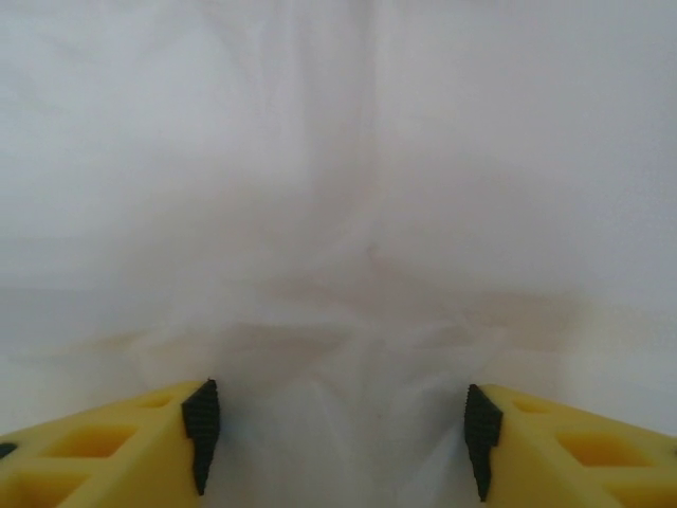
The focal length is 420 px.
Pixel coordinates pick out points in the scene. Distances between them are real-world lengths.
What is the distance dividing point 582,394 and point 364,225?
0.193ft

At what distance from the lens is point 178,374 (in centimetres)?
8.6

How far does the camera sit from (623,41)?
0.100 metres

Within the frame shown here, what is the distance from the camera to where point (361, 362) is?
0.286ft

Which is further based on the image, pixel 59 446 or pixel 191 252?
pixel 191 252

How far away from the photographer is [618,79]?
100 mm

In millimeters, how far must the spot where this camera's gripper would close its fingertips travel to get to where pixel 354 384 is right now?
10

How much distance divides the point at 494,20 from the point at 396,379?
0.092 metres

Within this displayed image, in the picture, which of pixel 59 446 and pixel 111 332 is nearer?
pixel 59 446

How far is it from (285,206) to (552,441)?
2.68 inches

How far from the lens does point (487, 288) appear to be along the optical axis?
0.092 meters

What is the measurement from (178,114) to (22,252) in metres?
0.047

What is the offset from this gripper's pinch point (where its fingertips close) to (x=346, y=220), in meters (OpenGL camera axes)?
(0.001, 0.041, 0.000)

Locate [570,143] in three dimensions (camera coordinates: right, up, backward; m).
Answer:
(0.056, 0.027, -0.099)

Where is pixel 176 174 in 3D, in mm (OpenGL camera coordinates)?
(-37, 19, -96)

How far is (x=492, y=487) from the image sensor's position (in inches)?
3.14

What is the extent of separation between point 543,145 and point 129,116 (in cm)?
10.0

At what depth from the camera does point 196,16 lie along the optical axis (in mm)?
106

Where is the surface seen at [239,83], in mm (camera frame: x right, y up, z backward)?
(-24, 42, -101)

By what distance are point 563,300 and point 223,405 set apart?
7.7 cm

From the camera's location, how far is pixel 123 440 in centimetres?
7.2

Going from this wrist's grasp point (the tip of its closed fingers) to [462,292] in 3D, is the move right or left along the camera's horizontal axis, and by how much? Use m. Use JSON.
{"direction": "right", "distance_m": 0.026}

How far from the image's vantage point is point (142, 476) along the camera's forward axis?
6.1 cm

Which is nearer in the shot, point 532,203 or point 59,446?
point 59,446
